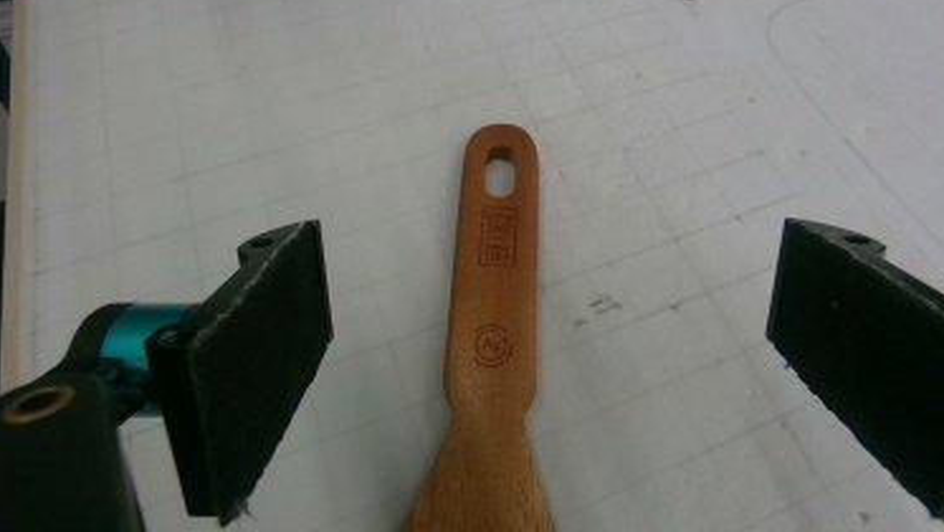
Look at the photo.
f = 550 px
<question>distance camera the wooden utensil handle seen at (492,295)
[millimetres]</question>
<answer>155 millimetres</answer>
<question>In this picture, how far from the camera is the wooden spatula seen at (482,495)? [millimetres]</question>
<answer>132 millimetres</answer>
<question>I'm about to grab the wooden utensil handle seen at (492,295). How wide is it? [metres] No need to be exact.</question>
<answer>0.02 metres</answer>
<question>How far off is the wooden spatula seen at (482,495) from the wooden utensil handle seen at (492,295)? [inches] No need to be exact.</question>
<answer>2 inches</answer>
